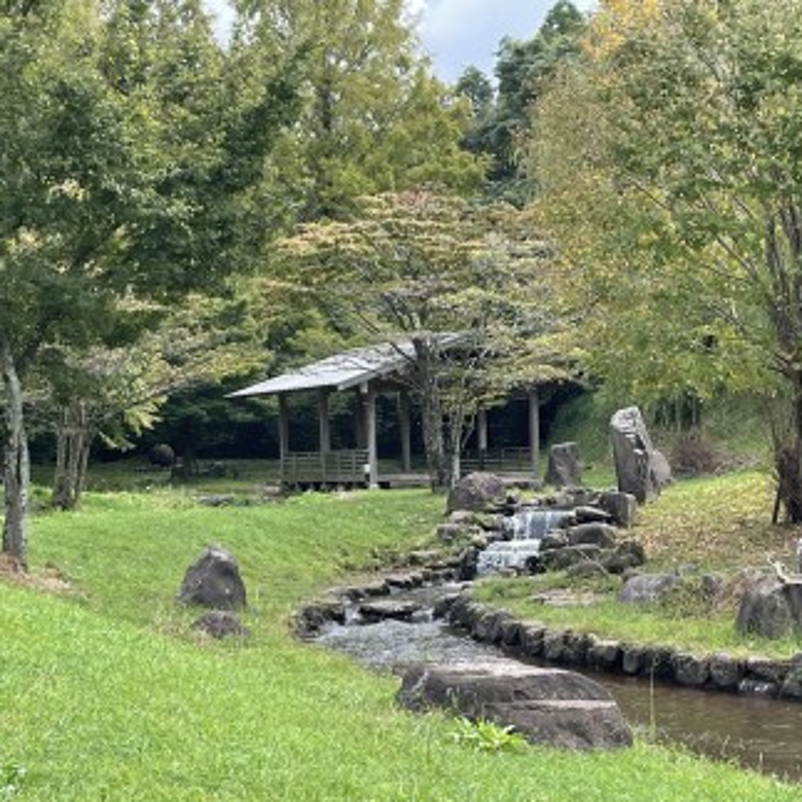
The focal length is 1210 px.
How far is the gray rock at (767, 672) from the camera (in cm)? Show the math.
Edge pixels: (747, 667), (786, 672)
Physical size ~ 37.2 cm
Size in the image = sqrt((786 - 747)**2 + (672 - 667)**2) = 39 px
Depth = focal length * physical size / size in the image = 1210 * 37.2 / 39 = 1154.2 cm
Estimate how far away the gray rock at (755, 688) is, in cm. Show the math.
Edge pixels: (737, 686), (777, 689)
Physical size ~ 37.1 cm
Size in the image = sqrt((777 - 737)**2 + (689 - 686)**2) = 40 px
Depth = focal length * physical size / size in the image = 1210 * 37.1 / 40 = 1122.3 cm
